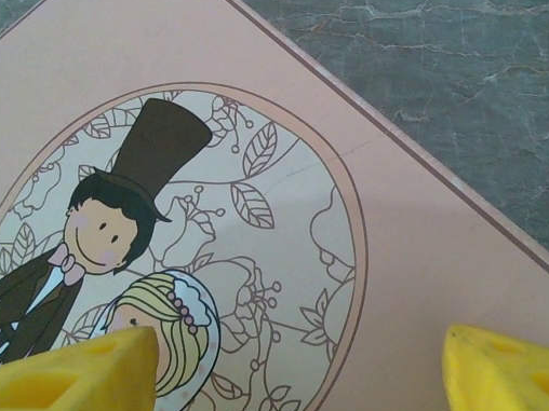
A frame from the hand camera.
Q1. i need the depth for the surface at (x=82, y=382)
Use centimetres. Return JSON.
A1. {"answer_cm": 7.1}

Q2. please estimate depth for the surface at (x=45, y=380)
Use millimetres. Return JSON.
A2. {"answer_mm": 75}

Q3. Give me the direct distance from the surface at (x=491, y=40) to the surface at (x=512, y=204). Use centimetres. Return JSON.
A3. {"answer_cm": 8.5}

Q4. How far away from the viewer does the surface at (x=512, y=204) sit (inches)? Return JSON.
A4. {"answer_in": 7.0}

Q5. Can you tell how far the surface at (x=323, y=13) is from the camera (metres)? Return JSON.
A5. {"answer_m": 0.231}

